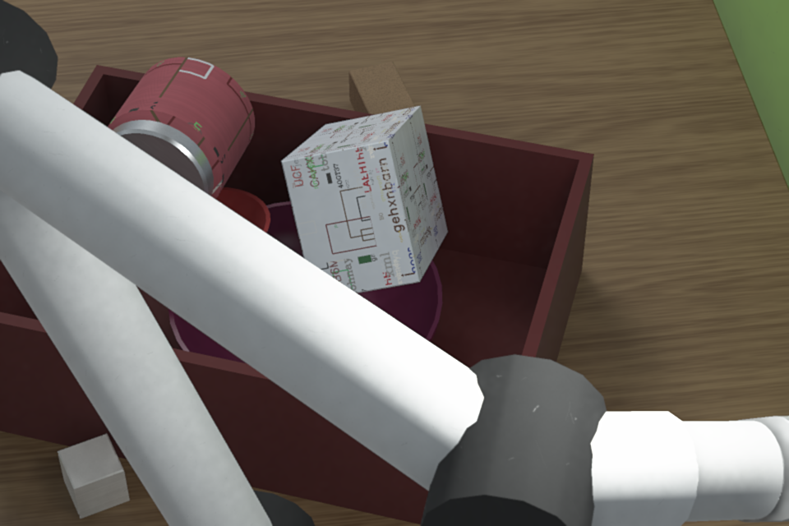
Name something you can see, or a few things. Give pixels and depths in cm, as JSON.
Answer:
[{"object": "jar", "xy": [189, 121], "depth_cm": 121.0}]

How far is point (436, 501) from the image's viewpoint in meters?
0.683

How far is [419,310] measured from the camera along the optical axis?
4.206 ft

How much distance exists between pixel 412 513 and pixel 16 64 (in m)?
0.494

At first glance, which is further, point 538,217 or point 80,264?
point 538,217

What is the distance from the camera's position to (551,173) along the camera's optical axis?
1279mm

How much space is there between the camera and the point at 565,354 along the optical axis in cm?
129.4

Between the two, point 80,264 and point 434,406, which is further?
point 80,264

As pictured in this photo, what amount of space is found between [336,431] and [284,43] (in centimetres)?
50.3

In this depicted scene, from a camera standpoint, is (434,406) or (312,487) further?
(312,487)

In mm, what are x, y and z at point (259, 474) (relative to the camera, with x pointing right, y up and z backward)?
(-91, -143, -1200)

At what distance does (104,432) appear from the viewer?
1.214m

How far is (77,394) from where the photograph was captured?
1190 millimetres

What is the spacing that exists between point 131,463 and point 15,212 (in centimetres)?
19.2

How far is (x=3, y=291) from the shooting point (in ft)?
4.018

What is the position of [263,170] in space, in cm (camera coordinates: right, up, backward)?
(-10.0, 7.1, -135.7)

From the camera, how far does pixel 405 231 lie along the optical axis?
1.135 meters

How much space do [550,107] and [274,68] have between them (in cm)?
23.8
